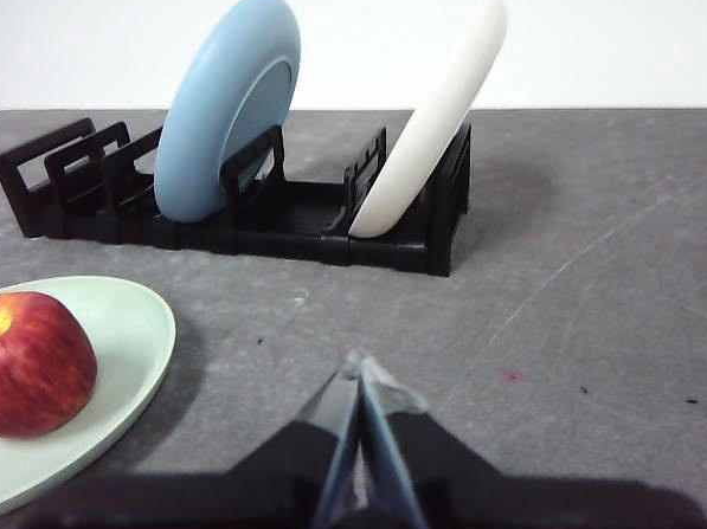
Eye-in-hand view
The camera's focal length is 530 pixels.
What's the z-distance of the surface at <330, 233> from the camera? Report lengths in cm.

42cm, roughly.

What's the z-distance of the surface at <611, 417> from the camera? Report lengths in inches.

The camera is 11in from the surface at <611, 417>.

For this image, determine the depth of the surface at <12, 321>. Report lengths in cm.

It's about 27cm away.

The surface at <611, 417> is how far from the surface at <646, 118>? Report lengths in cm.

I get 50cm.

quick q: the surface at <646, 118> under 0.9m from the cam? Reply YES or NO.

YES

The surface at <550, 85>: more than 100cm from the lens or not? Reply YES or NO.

NO

